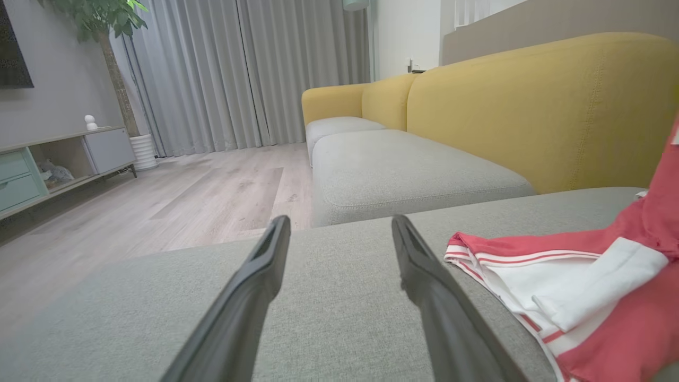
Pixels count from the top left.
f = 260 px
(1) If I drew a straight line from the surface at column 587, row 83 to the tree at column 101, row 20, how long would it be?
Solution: ~3.52 m
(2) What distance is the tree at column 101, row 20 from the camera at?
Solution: ~2.24 m
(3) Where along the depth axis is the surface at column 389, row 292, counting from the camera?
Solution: ~0.25 m
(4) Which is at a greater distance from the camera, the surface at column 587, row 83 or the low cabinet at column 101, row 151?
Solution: The low cabinet at column 101, row 151
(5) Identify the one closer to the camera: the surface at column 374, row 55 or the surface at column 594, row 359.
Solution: The surface at column 594, row 359
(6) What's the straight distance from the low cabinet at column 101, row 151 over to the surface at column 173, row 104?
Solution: ~1.44 m
